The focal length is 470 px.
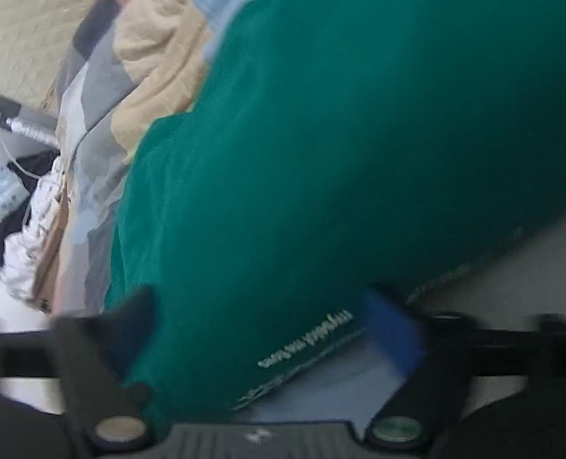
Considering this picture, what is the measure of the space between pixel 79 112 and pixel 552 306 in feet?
3.149

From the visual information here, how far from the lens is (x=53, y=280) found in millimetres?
1298

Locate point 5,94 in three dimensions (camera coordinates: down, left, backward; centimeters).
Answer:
(-38.5, 82.4, -118.8)

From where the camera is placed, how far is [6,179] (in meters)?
1.333

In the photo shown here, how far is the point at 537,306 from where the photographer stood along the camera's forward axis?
0.537ft

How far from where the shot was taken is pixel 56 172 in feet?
4.297

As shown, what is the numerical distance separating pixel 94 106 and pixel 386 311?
0.887 m

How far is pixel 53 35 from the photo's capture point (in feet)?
3.495

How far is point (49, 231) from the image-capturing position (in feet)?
4.056

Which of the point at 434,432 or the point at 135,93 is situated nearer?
the point at 434,432

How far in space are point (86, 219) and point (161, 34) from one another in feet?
1.244

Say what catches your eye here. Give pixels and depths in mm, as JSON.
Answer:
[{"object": "cluttered nightstand", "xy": [25, 201], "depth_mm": 1327}]

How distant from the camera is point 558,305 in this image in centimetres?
15.7

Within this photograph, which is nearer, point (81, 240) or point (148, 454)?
point (148, 454)

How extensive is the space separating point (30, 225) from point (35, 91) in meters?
0.398

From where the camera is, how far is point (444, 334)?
0.090 m

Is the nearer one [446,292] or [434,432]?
[434,432]

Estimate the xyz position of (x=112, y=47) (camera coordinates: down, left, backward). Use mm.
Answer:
(-336, 318, -797)
